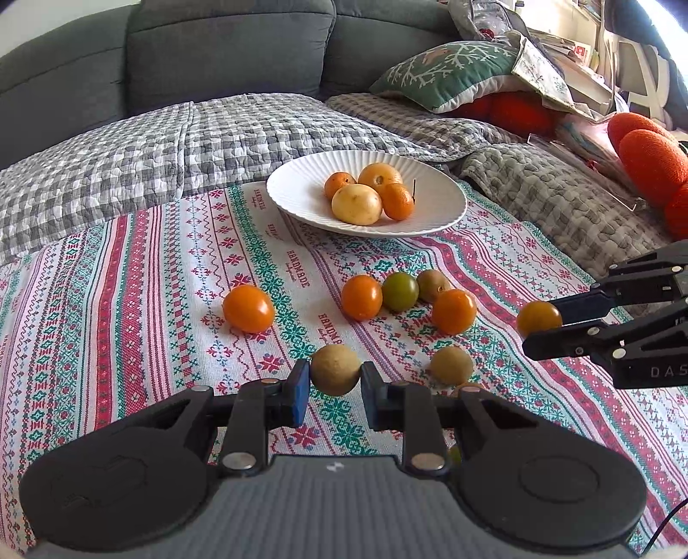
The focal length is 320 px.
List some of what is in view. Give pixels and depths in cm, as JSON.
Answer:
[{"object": "lone orange tomato", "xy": [248, 308], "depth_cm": 21.3}, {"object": "striped embroidered cloth", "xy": [128, 301], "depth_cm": 23.1}, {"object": "small round tan-brown fruit", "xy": [336, 369], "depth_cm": 14.4}]

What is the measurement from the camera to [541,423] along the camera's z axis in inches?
2.61

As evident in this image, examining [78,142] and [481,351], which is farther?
[78,142]

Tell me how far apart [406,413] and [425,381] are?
0.12m

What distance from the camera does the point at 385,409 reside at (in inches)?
3.93

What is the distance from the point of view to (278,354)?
0.703ft

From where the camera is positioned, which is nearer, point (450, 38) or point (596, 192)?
point (596, 192)

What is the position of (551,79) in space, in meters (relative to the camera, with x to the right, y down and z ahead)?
(0.474, -0.469, 0.456)

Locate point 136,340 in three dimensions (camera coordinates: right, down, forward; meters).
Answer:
(-0.146, 0.034, 0.202)

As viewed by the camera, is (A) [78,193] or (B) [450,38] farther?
(B) [450,38]

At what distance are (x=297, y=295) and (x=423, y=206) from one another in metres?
0.18

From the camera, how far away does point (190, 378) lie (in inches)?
7.31

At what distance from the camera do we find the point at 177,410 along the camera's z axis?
81 millimetres

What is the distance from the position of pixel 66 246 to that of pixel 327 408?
0.36 m

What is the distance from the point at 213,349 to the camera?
205mm

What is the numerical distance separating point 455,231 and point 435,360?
0.589ft

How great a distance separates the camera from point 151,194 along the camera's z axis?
33.8 cm

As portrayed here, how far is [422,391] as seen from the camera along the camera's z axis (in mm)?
97
